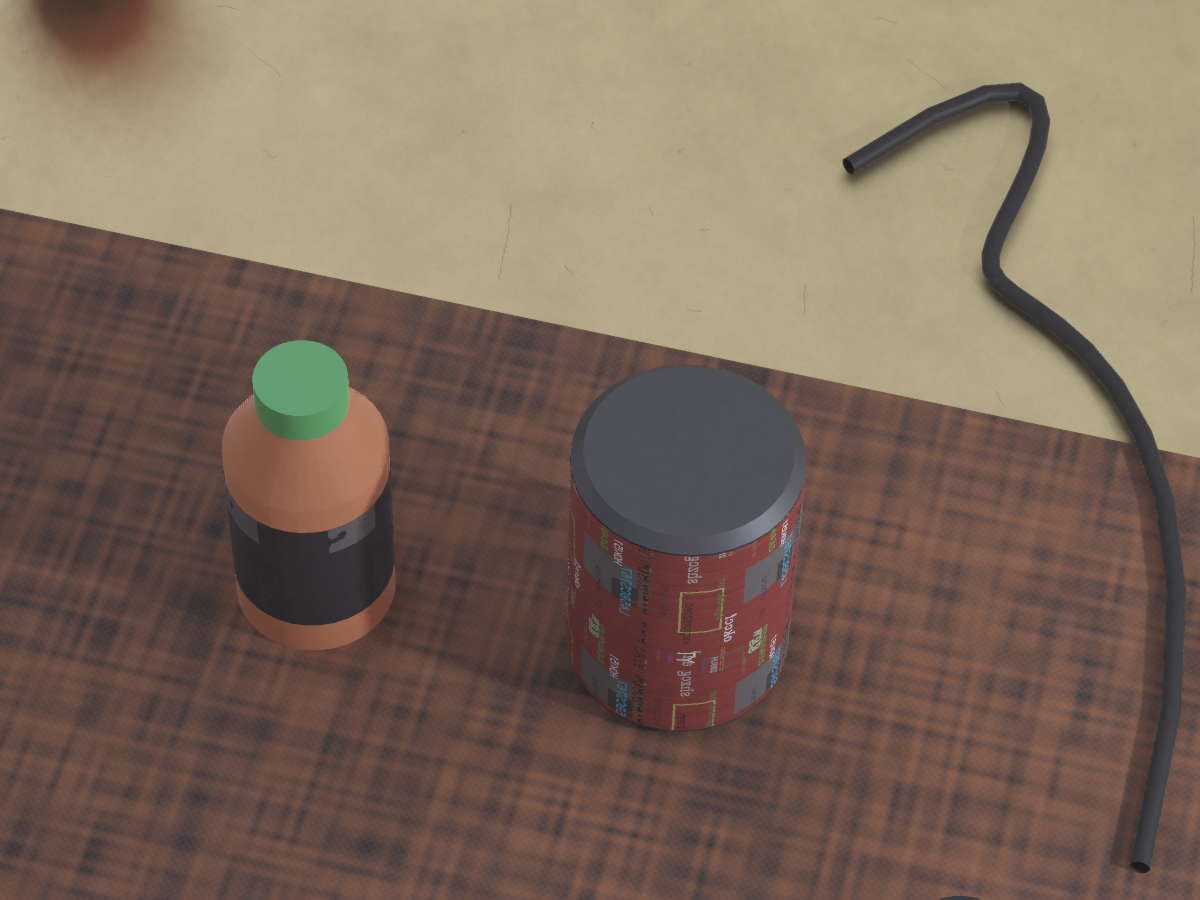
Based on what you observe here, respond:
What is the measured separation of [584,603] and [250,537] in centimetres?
11.1

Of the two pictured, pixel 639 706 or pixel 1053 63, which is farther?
pixel 1053 63

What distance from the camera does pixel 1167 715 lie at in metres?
1.230

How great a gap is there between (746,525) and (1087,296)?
0.250 m

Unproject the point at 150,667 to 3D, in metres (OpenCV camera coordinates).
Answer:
(-0.150, 0.073, 1.242)

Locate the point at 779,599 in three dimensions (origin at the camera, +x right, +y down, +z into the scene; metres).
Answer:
(0.057, 0.048, 1.192)

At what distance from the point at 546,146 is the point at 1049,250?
7.47 inches

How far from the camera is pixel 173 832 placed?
1.204 metres

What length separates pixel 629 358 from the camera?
132.3 cm

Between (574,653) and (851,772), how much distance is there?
0.325ft

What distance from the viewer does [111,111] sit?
4.556 feet

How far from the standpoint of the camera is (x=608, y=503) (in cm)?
115.0

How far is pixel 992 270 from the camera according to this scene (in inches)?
52.80

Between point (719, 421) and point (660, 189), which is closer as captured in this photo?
point (719, 421)

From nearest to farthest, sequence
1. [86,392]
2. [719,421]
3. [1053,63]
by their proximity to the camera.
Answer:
[719,421], [86,392], [1053,63]

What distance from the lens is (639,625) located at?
46.46 inches

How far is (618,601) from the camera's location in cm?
117.6
